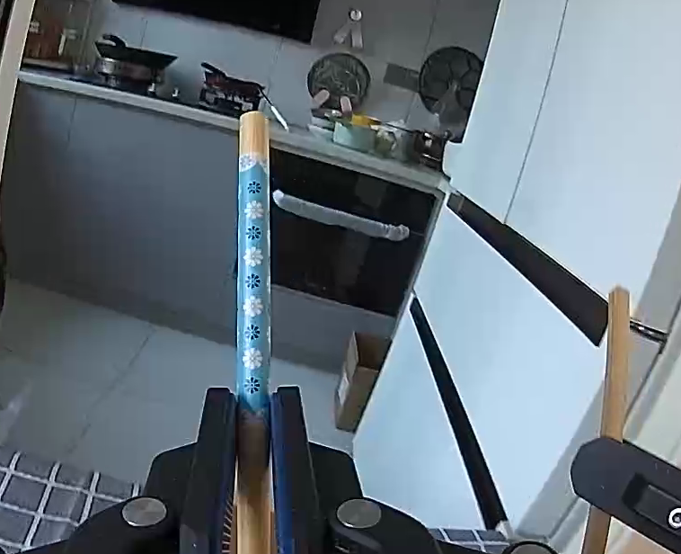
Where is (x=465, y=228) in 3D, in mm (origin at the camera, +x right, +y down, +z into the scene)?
(264, -98, 1143)

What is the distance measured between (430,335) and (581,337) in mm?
582

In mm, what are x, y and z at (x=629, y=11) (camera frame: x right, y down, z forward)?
(396, -340, 603)

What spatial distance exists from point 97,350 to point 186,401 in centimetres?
35.9

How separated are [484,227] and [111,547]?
1.01 meters

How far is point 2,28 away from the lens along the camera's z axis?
34.7cm

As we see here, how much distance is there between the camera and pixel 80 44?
200.5 centimetres

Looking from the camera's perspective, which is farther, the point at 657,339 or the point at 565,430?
the point at 565,430

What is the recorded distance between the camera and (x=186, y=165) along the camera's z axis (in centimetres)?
175.6

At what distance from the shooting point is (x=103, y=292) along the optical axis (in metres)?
1.88

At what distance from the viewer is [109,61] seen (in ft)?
5.87

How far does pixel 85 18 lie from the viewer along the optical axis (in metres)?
1.98

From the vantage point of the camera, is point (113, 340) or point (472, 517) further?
point (113, 340)

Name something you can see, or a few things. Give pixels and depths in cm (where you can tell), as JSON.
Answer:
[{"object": "kitchen counter", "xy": [174, 105], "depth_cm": 169.2}, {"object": "white fridge", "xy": [636, 97], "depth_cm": 57.3}, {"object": "blue flowered band", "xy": [254, 277]}]

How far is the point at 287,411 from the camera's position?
0.11 m

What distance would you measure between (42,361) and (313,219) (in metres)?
0.99

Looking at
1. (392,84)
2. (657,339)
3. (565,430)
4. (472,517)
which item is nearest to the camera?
(657,339)

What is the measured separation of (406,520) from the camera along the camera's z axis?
78mm
